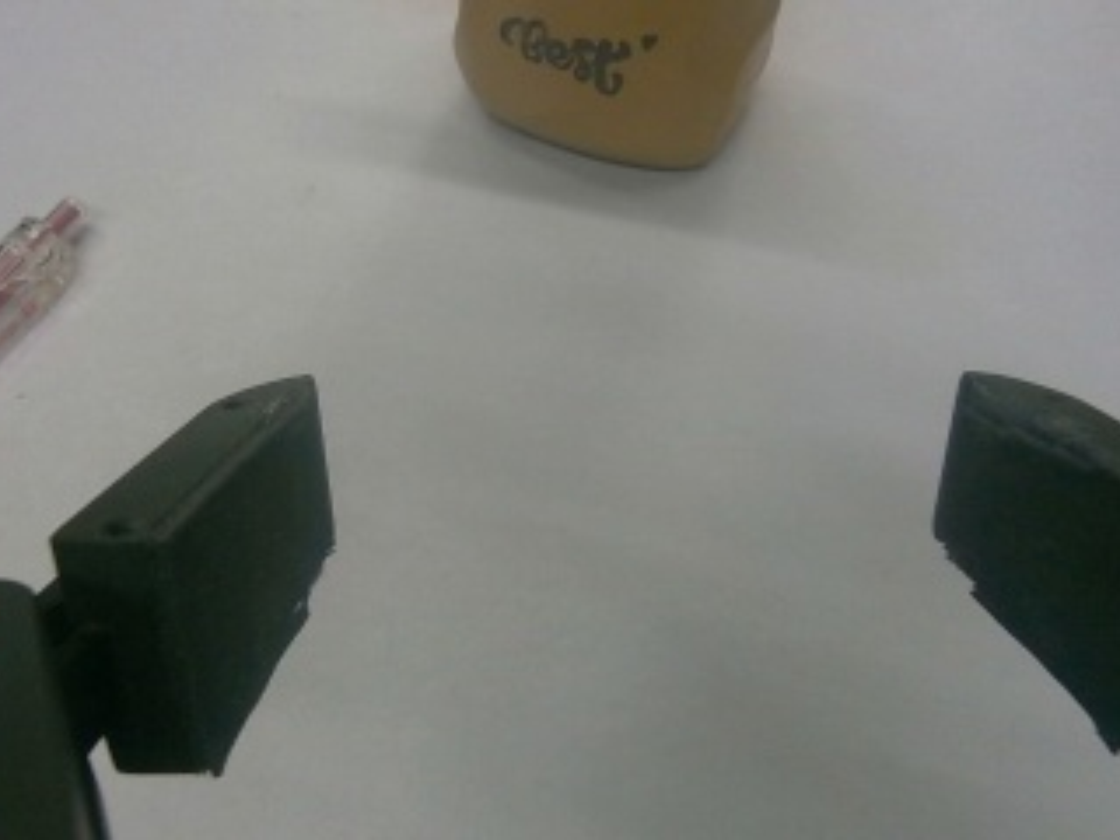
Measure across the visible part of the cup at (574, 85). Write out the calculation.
Actual size ~ 7.2 cm
Edges: (470, 85), (750, 85)
Size in the image = 750 - 470 = 280 px
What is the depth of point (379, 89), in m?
0.222
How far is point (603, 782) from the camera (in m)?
0.125
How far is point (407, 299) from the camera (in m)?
0.180
